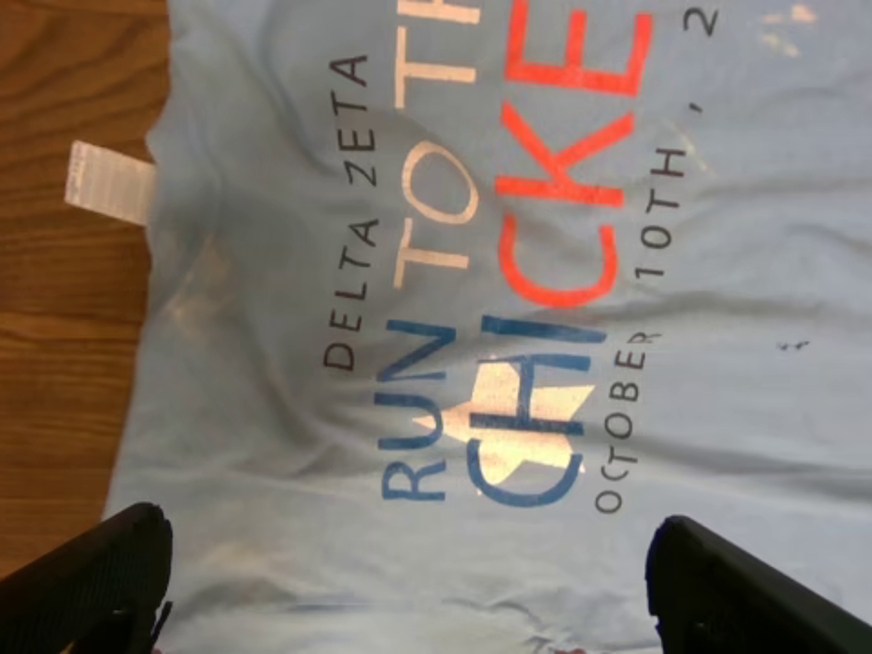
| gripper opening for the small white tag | 3.5 cm |
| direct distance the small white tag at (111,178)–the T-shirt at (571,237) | 19.8 cm |
